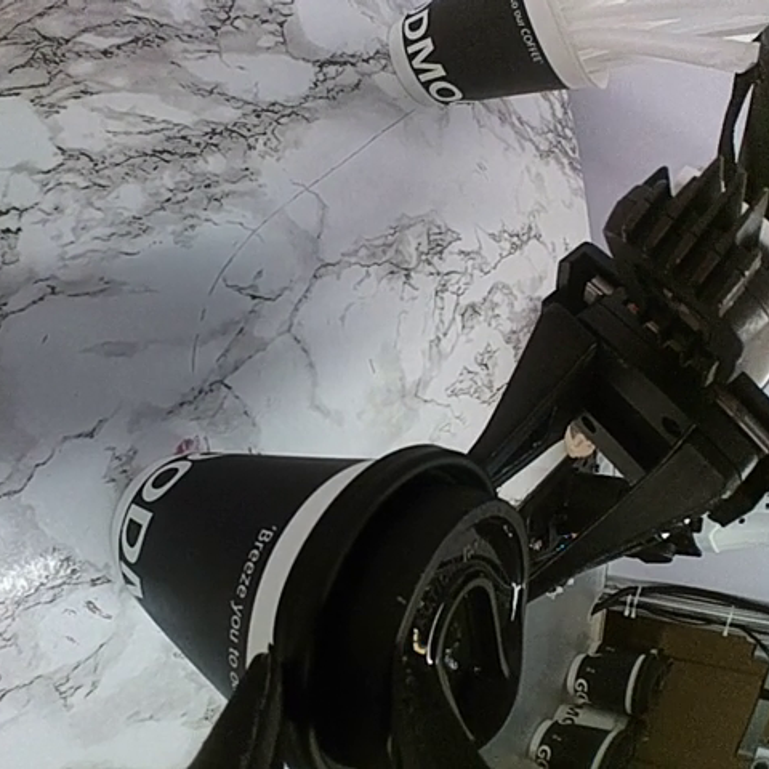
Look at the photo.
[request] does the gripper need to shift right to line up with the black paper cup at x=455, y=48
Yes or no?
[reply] yes
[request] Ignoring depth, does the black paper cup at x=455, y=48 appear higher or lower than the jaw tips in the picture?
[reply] higher
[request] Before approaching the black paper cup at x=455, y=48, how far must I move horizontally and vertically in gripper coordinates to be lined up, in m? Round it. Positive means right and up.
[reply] (0.06, 0.15)
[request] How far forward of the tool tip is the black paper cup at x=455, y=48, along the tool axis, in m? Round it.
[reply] 0.23
